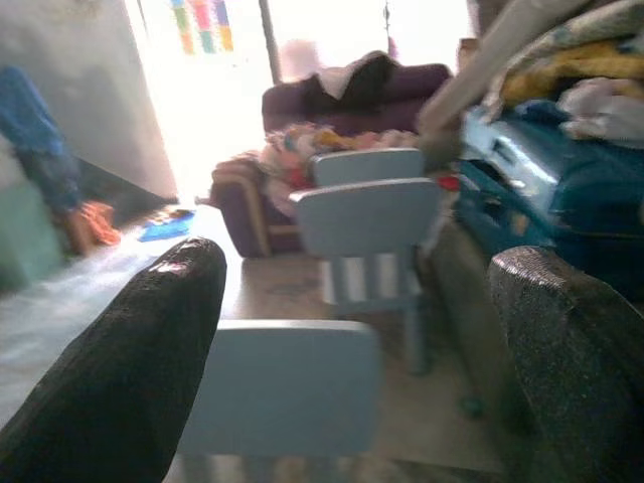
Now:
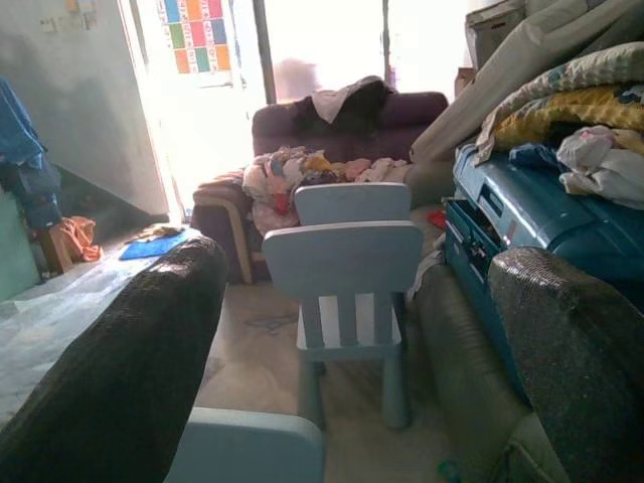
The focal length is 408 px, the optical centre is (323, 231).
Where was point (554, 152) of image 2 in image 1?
[560, 104]
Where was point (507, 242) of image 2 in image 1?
[521, 185]
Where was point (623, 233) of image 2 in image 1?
[623, 167]
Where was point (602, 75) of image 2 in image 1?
[604, 31]
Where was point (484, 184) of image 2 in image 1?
[496, 140]
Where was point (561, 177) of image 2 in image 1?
[567, 125]
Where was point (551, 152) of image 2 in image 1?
[557, 104]
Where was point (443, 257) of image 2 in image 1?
[456, 215]
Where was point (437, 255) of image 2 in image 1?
[451, 213]
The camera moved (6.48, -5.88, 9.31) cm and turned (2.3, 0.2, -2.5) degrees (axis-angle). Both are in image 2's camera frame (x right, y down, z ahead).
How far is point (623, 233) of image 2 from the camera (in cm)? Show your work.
Same point in image 1: (623, 167)
Lens distortion: small
With the camera's turn undone = (623, 167) rotated by (-2.3, -0.2, 2.5) degrees = (622, 197)
Parallax in y = 197 - 233 = -36 px
Pixels from centre = 197 - 231 = -34 px
Depth = (focal length · move down - pixels from centre · move ahead) / parallax = (408 · (-5.88) - (-34) · 9.31) / (-36) = (-2399.04 - (-316.54)) / (-36) = -2082.5 / (-36) = 57.8 cm
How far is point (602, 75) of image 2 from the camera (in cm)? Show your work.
Same point in image 1: (604, 31)
Lens distortion: small
With the camera's turn undone = (604, 31) rotated by (-2.3, -0.2, 2.5) degrees = (605, 63)
Parallax in y = 63 - 75 = -12 px
Pixels from centre = 63 - 231 = -168 px
Depth = (focal length · move down - pixels from centre · move ahead) / parallax = (408 · (-5.88) - (-168) · 9.31) / (-12) = (-2399.04 - (-1564.08)) / (-12) = -834.96 / (-12) = 69.6 cm
